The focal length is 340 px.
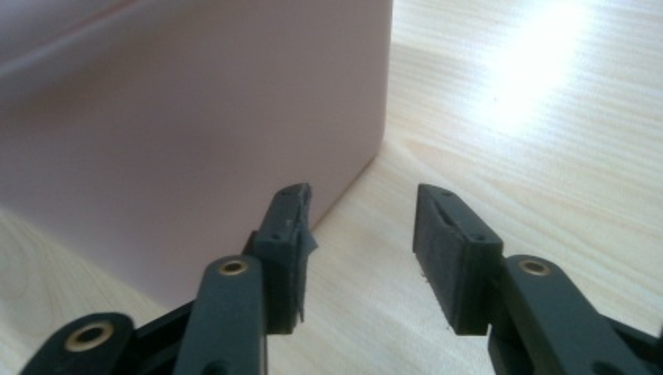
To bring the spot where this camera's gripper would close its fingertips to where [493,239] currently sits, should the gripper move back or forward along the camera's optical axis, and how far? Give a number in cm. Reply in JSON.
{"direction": "back", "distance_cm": 4.1}

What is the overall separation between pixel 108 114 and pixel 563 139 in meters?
0.22

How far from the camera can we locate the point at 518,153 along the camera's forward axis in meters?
0.19

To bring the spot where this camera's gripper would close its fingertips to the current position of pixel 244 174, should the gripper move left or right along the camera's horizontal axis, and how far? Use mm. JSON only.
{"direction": "left", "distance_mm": 34}

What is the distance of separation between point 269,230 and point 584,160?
0.19 m

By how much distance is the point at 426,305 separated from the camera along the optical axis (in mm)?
145

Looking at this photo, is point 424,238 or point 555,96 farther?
point 555,96

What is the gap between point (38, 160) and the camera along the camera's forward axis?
0.200 feet

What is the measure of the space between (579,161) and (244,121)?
0.602 ft

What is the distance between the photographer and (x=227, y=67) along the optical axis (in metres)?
0.08

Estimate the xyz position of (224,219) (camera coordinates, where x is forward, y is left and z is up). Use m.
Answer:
(0.103, 0.032, -0.009)

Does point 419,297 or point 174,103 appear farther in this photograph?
point 419,297

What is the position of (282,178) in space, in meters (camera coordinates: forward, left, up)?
(0.123, 0.017, 0.003)

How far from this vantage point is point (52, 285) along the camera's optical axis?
0.557ft

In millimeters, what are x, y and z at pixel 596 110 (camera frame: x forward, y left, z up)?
(205, -162, 48)

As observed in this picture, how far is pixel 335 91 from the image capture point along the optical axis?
0.415 feet

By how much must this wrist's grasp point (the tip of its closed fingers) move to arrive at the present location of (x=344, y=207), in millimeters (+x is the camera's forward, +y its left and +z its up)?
(67, 1, -2)

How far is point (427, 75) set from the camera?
0.788ft

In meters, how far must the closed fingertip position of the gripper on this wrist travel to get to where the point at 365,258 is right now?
0.06

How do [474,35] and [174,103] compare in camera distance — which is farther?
[474,35]

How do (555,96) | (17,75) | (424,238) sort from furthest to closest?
(555,96) → (424,238) → (17,75)

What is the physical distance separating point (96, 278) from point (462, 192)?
192 mm

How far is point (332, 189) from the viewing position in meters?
0.17

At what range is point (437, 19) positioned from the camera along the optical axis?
28.6 centimetres

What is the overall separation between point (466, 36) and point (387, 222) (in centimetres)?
18.5

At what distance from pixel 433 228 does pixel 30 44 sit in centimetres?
9.3

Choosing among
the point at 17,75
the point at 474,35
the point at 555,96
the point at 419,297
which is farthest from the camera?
the point at 474,35
